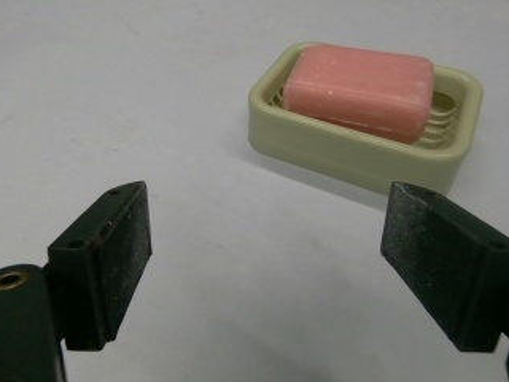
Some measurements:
[request] how long is the thing, the soap
Use mm. Tell me briefly.
[reply] About 75 millimetres.
[request] What's the camera depth reading for the dish? Use mm. Answer in a sentence.
[reply] It's roughly 186 millimetres from the lens.
